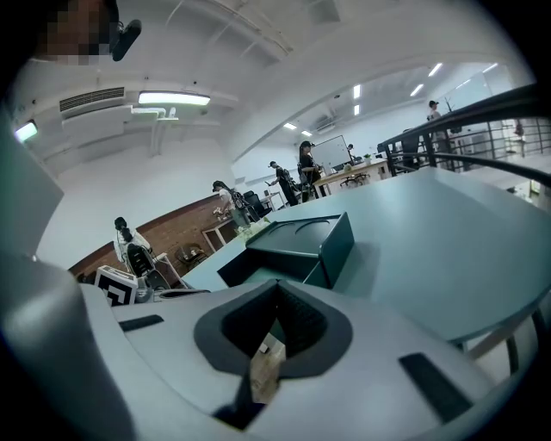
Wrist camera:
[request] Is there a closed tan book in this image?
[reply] No.
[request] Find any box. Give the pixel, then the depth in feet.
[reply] (x=304, y=241), 0.8 ft
